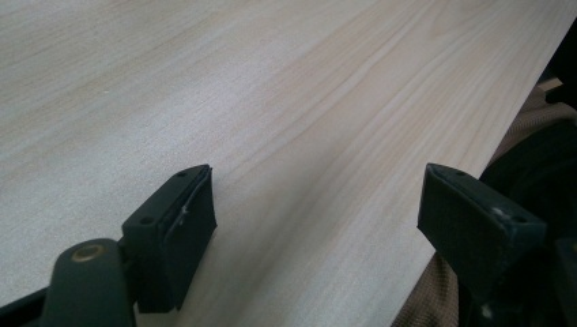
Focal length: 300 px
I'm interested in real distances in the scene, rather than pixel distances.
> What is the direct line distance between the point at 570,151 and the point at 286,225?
Roughly 27.4 cm.
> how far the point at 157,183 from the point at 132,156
Roughly 1.3 cm.
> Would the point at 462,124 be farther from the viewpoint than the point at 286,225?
Yes.
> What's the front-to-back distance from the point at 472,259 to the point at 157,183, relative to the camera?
Roughly 3.3 cm.
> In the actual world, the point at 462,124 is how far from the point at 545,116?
Roughly 18.8 cm.
